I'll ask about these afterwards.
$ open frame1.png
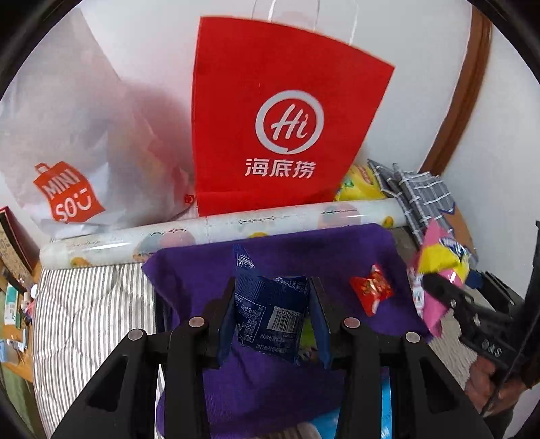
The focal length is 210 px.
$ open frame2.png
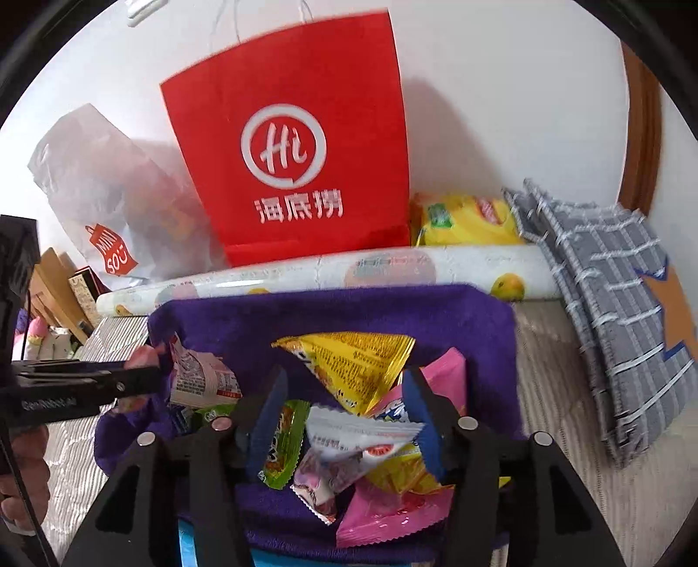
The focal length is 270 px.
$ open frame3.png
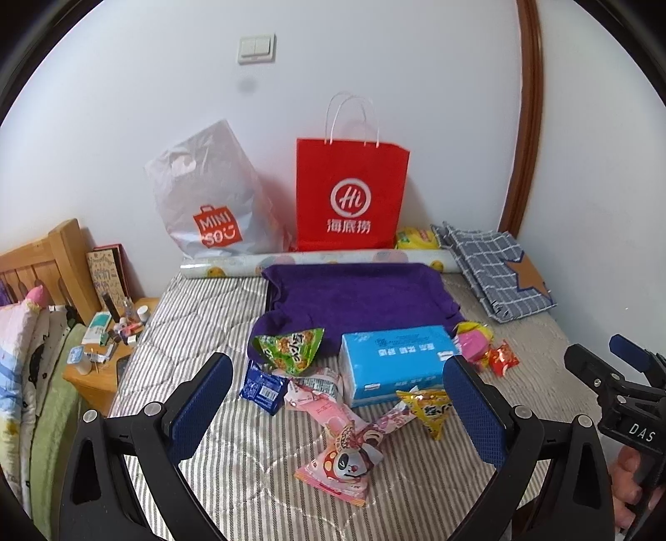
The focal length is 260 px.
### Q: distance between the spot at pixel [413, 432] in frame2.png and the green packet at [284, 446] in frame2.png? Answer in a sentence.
It's about 12.0 cm.

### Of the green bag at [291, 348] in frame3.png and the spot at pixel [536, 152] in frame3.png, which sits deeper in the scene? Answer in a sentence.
I think the spot at pixel [536, 152] in frame3.png.

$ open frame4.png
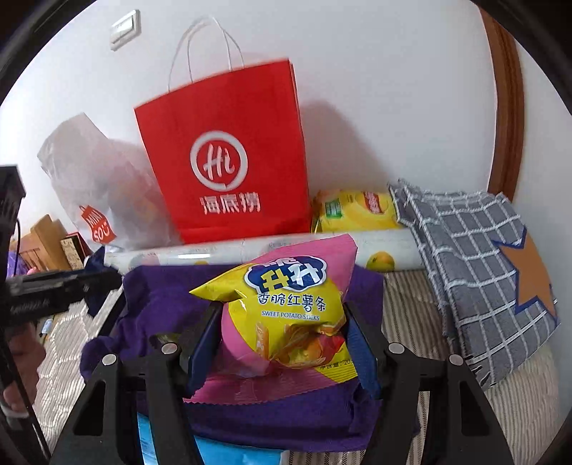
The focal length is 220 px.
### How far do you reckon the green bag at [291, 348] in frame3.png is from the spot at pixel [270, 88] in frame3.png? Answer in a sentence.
My estimate is 56.8 cm.

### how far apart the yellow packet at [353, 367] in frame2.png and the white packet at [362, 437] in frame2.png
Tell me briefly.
Roughly 8.9 cm in a straight line.

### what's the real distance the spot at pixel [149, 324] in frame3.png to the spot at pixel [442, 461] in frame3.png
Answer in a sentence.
My estimate is 51.8 cm.

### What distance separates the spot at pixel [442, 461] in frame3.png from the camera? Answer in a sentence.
The camera is 23.5 cm from the spot at pixel [442, 461] in frame3.png.

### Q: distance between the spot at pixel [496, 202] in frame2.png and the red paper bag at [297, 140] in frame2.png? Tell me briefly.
~26.2 cm

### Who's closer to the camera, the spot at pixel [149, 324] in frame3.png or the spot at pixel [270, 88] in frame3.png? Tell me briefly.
Going with the spot at pixel [149, 324] in frame3.png.

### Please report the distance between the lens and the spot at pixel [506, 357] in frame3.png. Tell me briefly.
34.4 cm or so.

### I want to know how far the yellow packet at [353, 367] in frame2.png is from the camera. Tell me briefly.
Roughly 16.8 cm.

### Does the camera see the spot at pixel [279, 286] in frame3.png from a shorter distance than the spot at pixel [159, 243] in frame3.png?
yes

